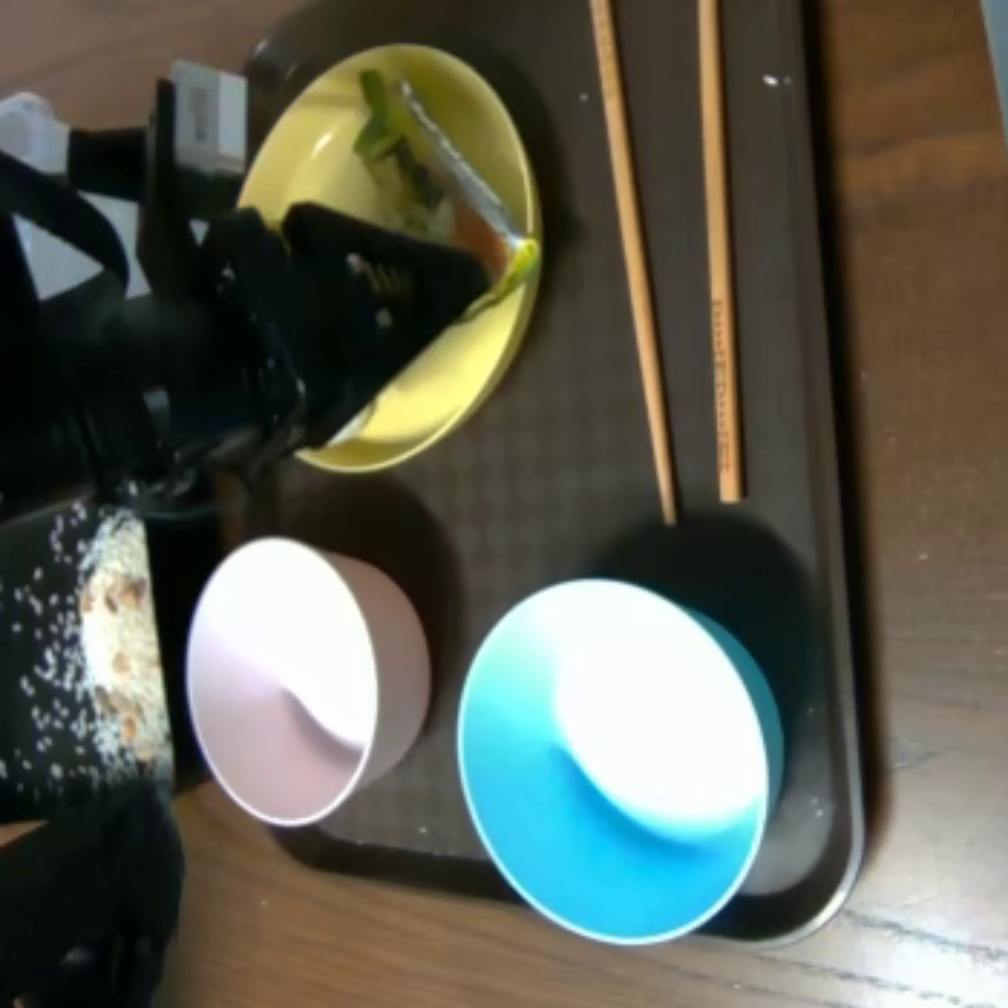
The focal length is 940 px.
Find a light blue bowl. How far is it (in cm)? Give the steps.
Location: (620, 735)
Opposite edges: (556, 922), (668, 604)
Size in pixels = sqrt((668 - 556)^2 + (922 - 604)^2) = 337 px
Actual size: about 11.4 cm
Distance from the camera = focal length * actual size / size in pixels = 940 * 11.4 / 337 = 31.8 cm
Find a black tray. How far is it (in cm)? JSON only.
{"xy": [519, 514], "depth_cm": 38.1}
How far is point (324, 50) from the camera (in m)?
0.44
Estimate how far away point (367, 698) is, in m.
0.42
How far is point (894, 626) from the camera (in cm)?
30.6
